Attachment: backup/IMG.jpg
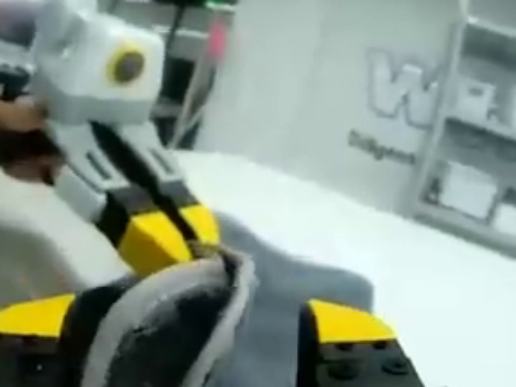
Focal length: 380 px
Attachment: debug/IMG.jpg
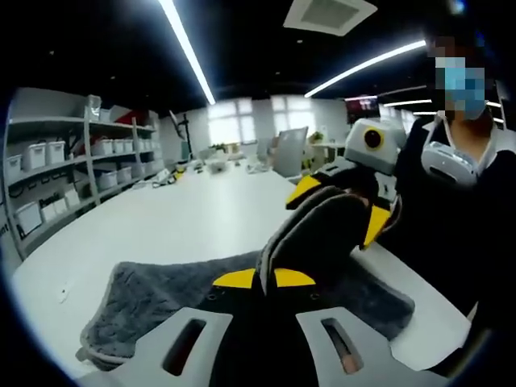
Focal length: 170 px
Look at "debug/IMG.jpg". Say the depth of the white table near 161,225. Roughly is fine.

about 0.4 metres

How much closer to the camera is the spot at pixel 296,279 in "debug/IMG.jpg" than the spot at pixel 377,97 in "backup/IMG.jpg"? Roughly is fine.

2.6 metres

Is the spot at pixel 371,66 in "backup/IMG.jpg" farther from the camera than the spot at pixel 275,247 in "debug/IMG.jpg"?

yes

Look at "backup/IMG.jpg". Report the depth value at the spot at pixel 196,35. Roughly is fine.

about 3.7 metres

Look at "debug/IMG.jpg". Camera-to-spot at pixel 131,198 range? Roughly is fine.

about 0.8 metres

